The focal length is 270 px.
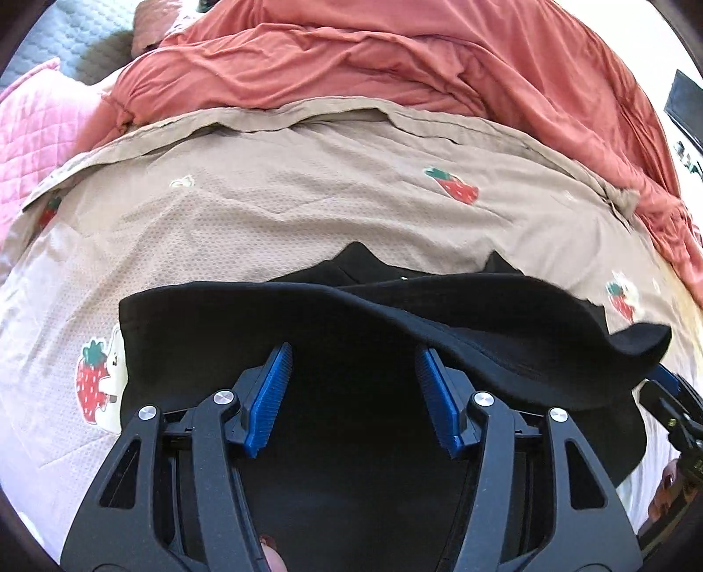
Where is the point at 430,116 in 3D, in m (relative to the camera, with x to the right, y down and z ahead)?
(0.123, -0.253, 0.350)

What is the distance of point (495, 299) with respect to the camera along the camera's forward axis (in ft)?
0.46

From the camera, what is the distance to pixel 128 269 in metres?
0.18

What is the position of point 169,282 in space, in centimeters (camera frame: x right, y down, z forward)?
(-14.6, 0.1, 18.4)

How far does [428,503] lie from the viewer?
112 millimetres

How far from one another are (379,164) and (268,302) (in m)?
0.23

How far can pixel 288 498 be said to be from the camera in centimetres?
11.2

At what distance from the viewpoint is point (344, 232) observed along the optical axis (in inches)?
8.82

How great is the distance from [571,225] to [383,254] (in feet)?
1.02

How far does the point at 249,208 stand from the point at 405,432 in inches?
8.17

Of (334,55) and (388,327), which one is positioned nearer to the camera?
(388,327)

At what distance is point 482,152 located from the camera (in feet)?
1.11

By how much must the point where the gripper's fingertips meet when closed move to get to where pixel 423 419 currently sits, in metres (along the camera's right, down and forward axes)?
(0.040, 0.042, 0.001)

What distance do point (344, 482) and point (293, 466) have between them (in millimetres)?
30

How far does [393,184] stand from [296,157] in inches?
4.48

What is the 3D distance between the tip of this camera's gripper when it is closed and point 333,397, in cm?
2.8

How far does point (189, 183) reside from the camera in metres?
0.24

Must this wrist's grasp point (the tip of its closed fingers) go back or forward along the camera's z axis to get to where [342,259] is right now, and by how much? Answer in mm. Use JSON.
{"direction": "forward", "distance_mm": 66}

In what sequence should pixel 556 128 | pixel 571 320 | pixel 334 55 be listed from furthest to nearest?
pixel 556 128
pixel 334 55
pixel 571 320

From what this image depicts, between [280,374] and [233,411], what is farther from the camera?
[280,374]

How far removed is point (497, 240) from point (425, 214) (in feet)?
0.27

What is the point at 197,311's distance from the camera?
119mm

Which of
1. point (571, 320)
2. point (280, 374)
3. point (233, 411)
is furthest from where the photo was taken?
point (571, 320)

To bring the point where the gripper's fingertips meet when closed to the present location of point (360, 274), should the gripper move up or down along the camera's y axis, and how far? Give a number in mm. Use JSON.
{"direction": "up", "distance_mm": 39}

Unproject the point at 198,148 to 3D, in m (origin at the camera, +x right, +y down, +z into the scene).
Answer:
(-0.195, -0.169, 0.279)

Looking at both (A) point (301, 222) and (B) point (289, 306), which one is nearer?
(B) point (289, 306)

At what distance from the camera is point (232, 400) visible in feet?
0.24
